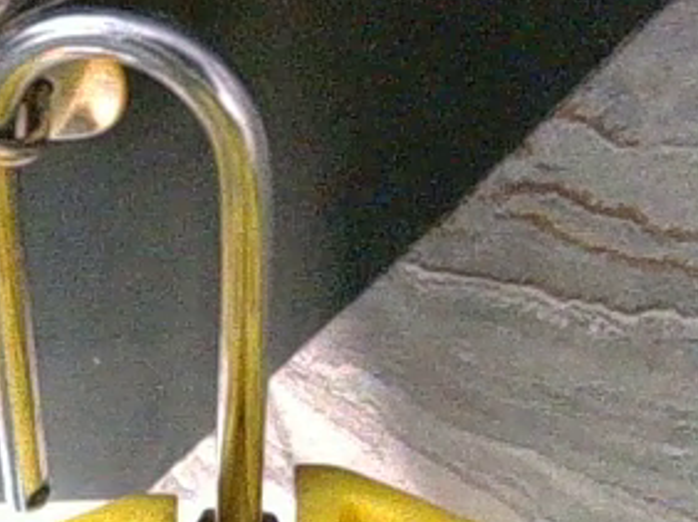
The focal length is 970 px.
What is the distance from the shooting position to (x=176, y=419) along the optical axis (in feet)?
0.456

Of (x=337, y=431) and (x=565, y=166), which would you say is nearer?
(x=565, y=166)

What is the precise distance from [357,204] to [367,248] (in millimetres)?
10

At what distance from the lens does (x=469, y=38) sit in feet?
0.287

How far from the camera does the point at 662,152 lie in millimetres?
89

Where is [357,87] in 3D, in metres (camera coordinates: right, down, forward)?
(0.001, -0.016, 0.090)

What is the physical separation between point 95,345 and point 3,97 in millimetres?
55

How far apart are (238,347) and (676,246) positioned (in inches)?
1.52

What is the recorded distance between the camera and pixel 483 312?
107mm

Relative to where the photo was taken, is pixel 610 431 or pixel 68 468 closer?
pixel 610 431

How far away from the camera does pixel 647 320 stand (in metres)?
0.090

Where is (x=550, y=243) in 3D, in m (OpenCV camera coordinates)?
(0.020, -0.002, 0.100)

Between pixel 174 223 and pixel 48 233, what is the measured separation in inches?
0.50

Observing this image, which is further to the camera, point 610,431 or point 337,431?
point 337,431

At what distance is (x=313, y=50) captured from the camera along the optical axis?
0.276 ft

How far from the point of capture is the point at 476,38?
0.088m

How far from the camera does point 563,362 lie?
3.83 inches

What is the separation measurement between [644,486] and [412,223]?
0.038 meters

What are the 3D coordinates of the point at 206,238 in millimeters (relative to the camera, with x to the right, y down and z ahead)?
(-15, -2, 102)

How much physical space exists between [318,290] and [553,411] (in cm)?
3.5

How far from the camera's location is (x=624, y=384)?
91 mm
